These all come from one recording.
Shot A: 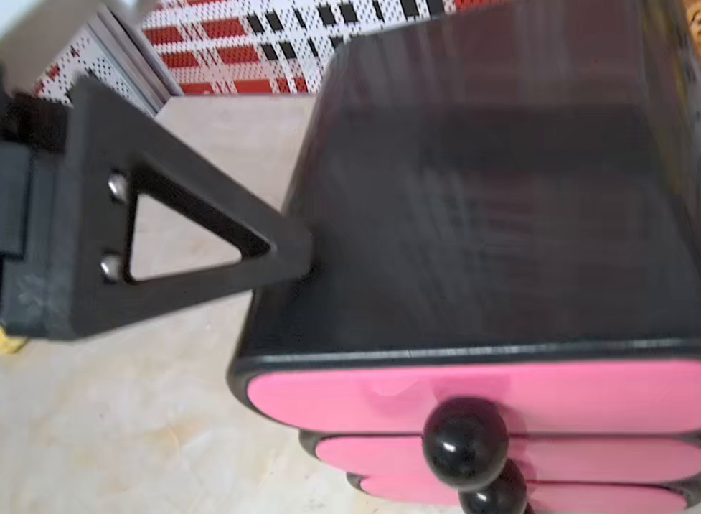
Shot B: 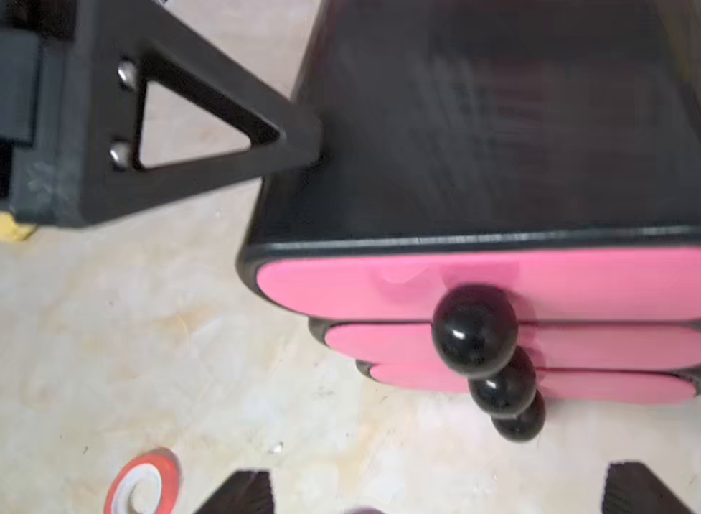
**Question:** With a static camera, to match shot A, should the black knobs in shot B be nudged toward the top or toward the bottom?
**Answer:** Toward the bottom.

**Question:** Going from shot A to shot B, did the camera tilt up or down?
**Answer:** Down.

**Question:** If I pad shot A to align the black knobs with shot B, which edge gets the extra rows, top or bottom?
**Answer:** Bottom.

